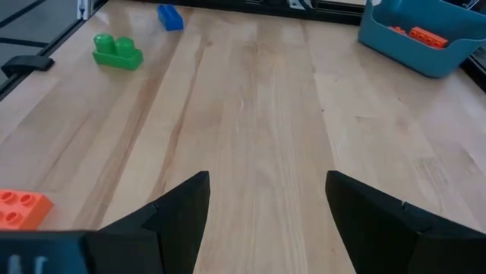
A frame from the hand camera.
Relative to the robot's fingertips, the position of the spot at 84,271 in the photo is lower.
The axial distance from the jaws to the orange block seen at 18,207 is 7.4 centimeters.
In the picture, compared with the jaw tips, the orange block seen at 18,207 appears lower.
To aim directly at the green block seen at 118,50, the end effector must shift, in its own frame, up.
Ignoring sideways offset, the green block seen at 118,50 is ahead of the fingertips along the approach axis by 27.7 centimeters.
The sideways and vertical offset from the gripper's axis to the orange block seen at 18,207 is 19.9 centimeters to the left and 6.9 centimeters down.
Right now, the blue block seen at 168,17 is 44.0 centimeters from the gripper tips.
